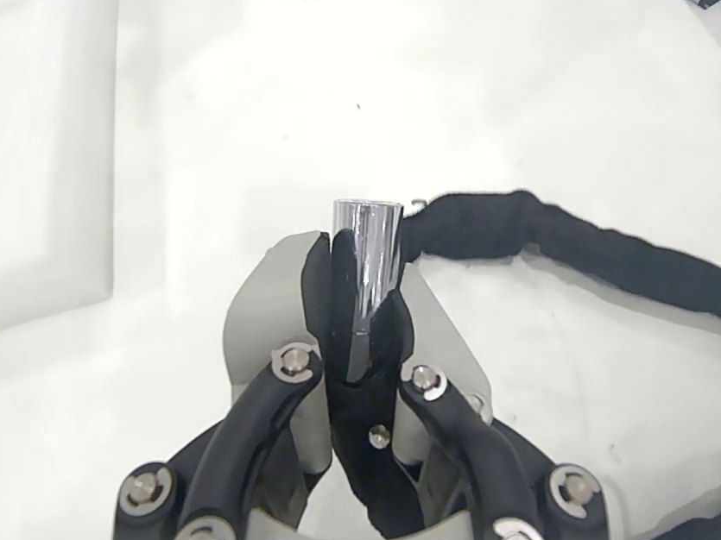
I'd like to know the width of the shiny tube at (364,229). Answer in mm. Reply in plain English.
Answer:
To grasp the shiny tube at (364,229), the gripper must open about 16 mm.
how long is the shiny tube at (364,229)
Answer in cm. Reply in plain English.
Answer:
The longest visible dimension of the shiny tube at (364,229) is 4.8 cm.
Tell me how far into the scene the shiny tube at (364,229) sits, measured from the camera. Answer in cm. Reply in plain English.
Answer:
Along the camera's viewing axis, the shiny tube at (364,229) is 11.2 cm out.
